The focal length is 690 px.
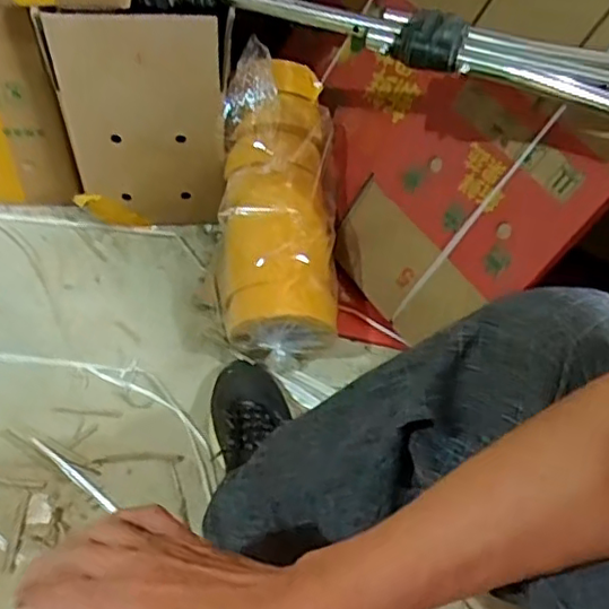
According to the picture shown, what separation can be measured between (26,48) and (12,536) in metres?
0.540

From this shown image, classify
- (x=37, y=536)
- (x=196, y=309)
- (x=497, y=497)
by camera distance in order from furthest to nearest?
(x=196, y=309), (x=37, y=536), (x=497, y=497)

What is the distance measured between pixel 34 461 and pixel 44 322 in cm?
19.1

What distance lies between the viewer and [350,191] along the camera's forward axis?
93.1cm

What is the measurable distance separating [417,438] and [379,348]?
17.40 inches

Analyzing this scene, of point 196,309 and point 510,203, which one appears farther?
point 196,309

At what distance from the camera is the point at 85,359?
86.2 centimetres

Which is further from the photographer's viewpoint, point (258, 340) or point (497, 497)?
point (258, 340)

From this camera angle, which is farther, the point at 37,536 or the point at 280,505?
the point at 37,536

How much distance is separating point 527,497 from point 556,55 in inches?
18.88

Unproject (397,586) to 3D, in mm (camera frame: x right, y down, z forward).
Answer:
(46, 140, 344)

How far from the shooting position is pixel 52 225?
982 mm

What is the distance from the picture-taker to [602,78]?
63.4 cm

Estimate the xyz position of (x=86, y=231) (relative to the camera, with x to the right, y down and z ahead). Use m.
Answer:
(-0.314, -0.106, 0.983)

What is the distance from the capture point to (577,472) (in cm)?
33.7

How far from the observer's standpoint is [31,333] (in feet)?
2.876

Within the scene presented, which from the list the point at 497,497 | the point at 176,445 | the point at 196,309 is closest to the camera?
the point at 497,497

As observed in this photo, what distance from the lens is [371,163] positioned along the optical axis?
90.6 centimetres

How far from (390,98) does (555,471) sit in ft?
2.205

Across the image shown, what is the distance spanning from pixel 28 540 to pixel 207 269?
0.413 metres

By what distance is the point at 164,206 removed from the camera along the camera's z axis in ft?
3.194

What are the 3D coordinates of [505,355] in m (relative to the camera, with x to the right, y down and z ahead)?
(0.125, 0.032, 0.432)

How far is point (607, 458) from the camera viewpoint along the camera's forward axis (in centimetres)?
33.3
